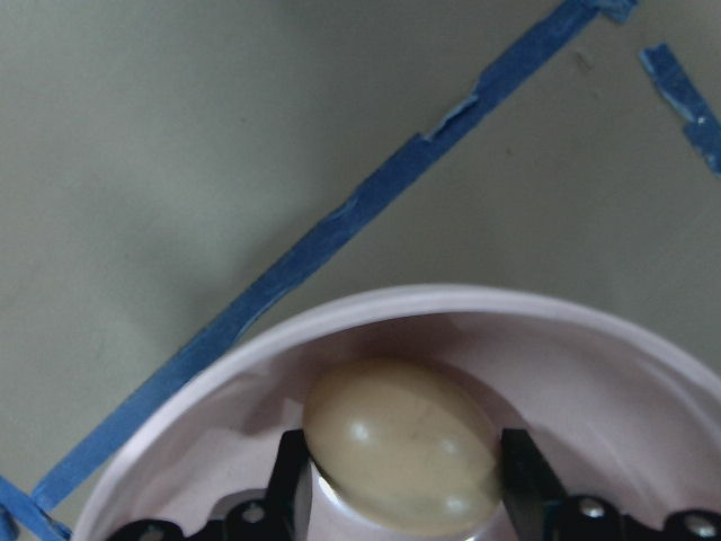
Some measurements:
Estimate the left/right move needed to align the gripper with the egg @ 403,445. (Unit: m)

0.002 meters left.

